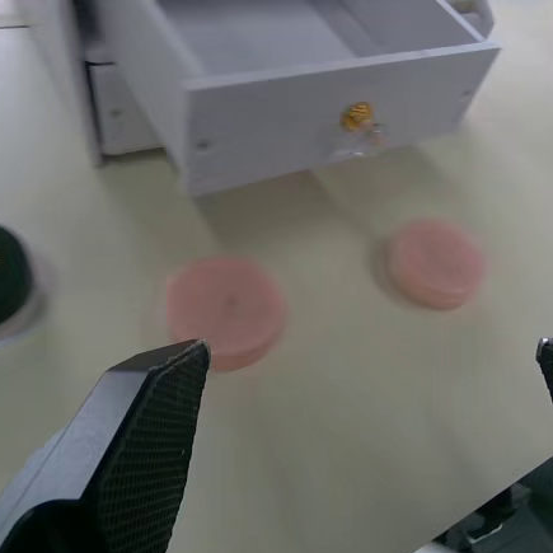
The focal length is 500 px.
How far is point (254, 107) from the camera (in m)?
0.172
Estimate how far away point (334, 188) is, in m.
0.299
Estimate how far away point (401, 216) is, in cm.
29.8
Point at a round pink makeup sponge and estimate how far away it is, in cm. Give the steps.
Pixel: (223, 301)
Endpoints: (167, 314), (285, 314)
Size in pixels = 285 - 167 = 118 px
Real size ≈ 5.3 cm
Distance = focal length × real size / size in pixels = 500 × 5.3 / 118 = 22.5 cm
